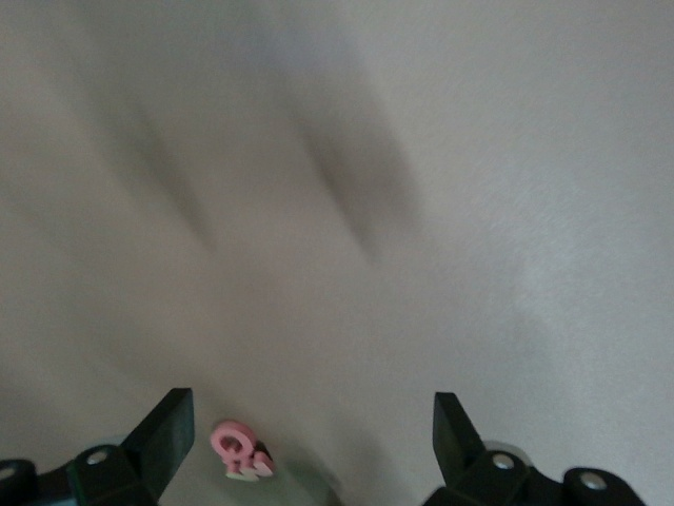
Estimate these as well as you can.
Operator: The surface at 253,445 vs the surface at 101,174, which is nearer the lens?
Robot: surface at 101,174
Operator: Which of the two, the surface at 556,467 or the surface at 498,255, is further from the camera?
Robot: surface at 556,467
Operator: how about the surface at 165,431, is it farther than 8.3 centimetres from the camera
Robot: Yep.
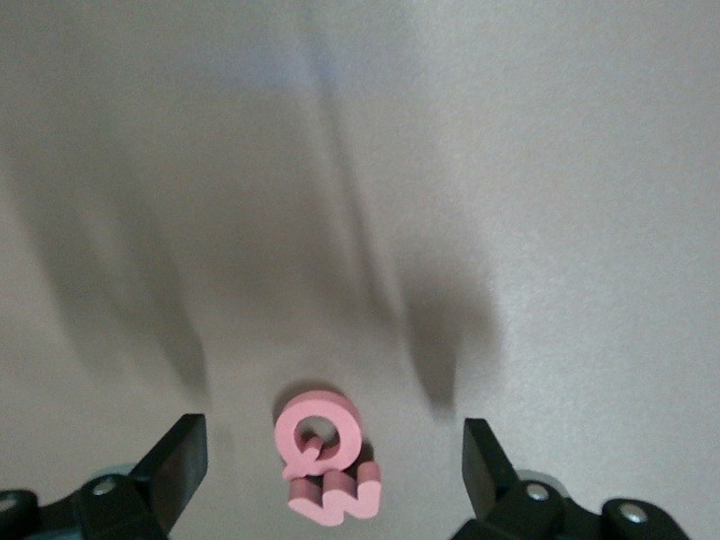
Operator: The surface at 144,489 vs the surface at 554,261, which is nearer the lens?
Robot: surface at 144,489
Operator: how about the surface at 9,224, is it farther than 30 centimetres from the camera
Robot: Nope.
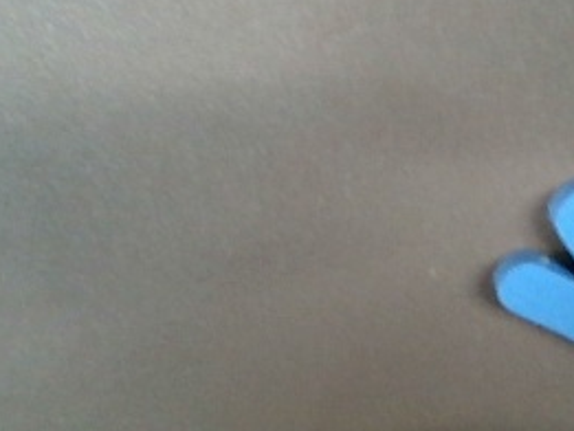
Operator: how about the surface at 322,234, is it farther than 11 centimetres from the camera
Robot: Yep.
